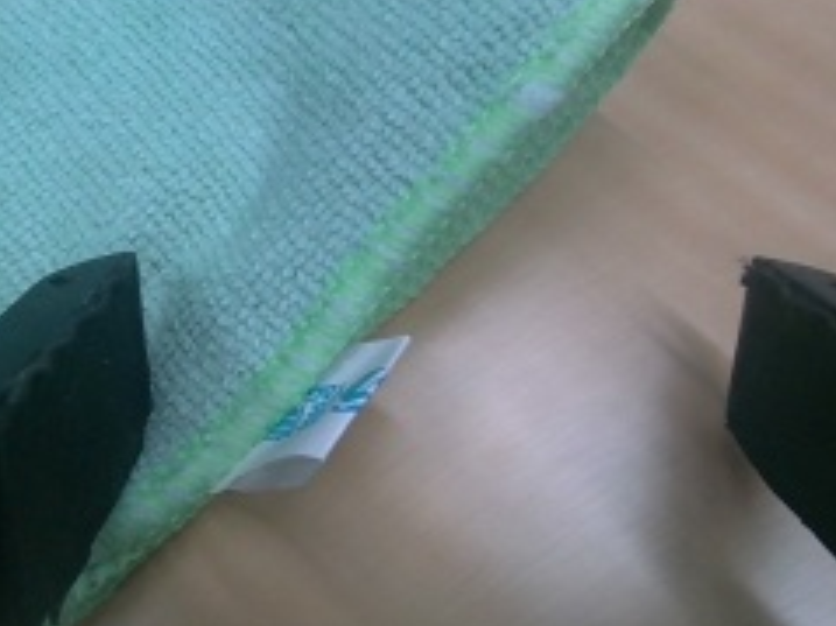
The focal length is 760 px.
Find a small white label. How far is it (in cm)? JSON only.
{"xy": [288, 456], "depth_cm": 9.5}
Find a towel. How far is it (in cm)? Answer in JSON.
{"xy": [229, 54], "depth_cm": 10.6}
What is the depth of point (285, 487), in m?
0.097
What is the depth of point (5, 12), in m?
0.115
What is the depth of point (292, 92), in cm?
10.1
